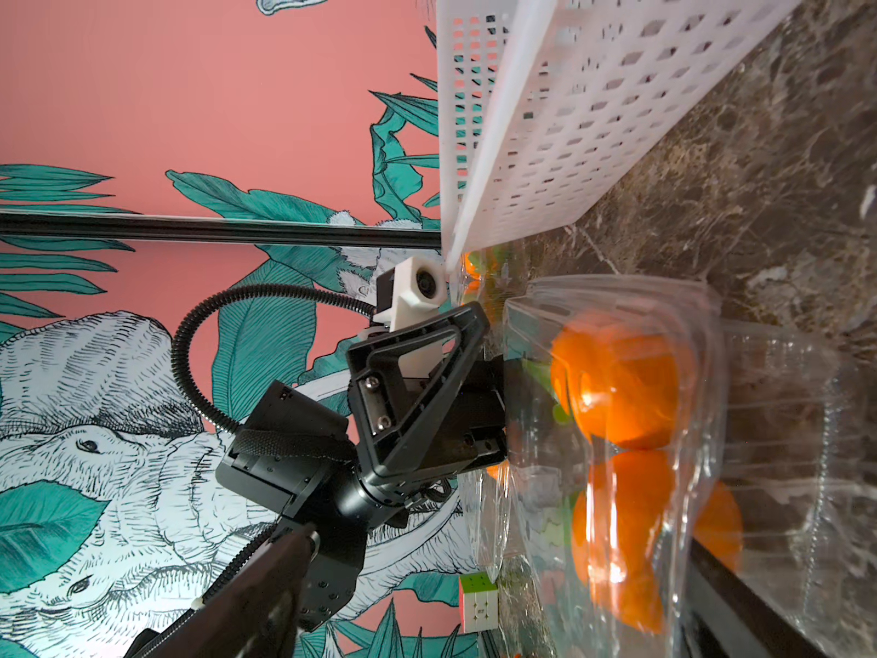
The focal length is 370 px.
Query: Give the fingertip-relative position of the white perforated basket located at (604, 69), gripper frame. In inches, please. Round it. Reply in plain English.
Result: 2 in right, 4 in up and 3 in forward, gripper frame.
